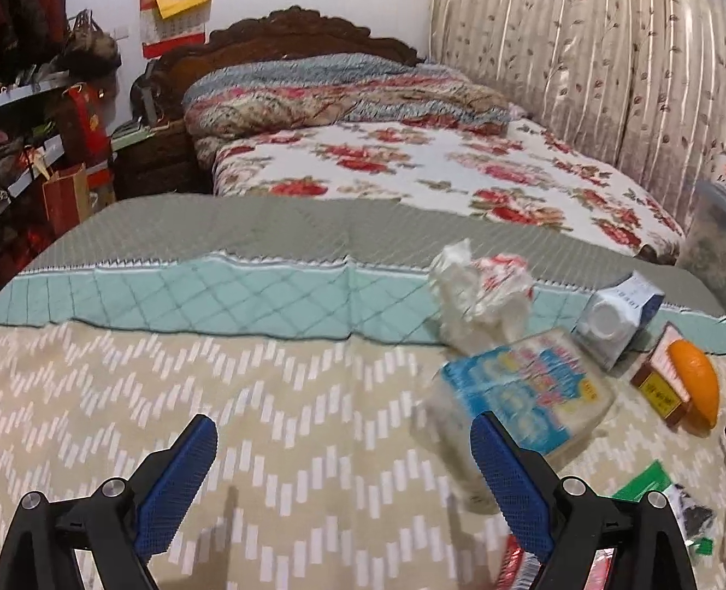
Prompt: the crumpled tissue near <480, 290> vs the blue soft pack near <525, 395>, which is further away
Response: crumpled tissue

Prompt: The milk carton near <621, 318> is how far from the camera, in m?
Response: 0.186

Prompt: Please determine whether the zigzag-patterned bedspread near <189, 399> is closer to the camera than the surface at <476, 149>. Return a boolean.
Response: True

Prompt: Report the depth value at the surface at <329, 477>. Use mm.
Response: 136

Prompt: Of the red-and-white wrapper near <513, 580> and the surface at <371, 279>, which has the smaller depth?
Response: red-and-white wrapper near <513, 580>

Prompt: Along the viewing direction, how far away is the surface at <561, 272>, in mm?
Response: 322

